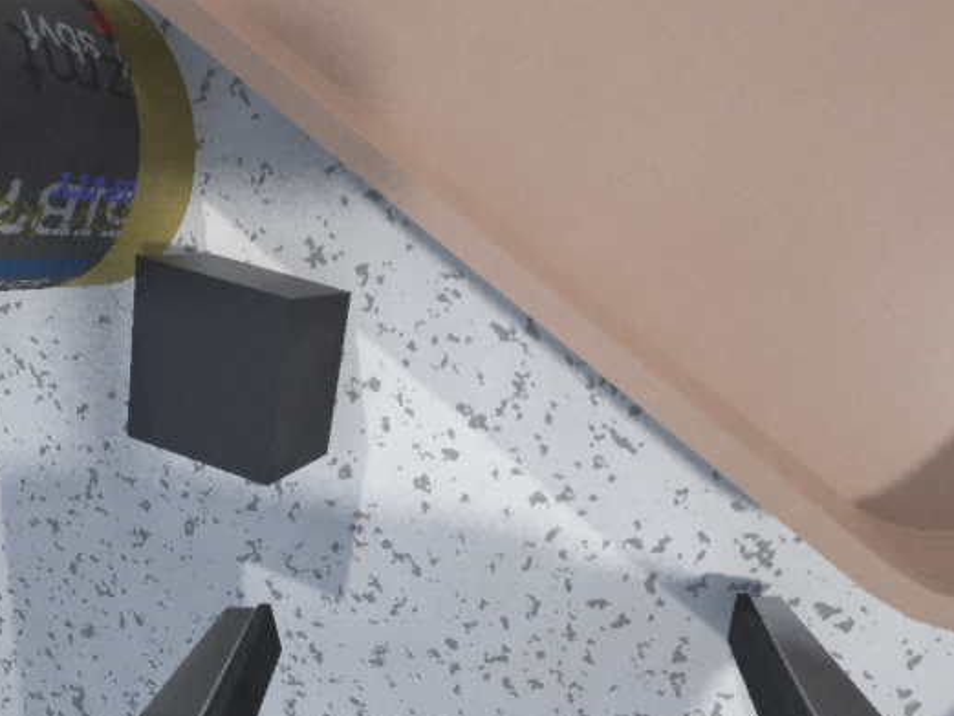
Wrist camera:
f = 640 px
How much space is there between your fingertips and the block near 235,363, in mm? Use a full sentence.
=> The separation between the fingertips and the block near 235,363 measures 73 mm.
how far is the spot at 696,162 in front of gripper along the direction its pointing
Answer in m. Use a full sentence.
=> The spot at 696,162 lies ahead of the gripper tips, along the gripper axis, by 0.025 m.
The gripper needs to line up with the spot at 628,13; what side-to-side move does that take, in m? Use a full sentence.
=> The lateral move that lines the hand up with the spot at 628,13 is 0.022 m right.
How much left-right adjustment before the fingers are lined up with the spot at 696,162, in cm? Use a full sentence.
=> The lateral shift required before the jaws line up with the spot at 696,162 is 3.4 cm right.
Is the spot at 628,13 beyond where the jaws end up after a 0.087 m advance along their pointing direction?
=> nope
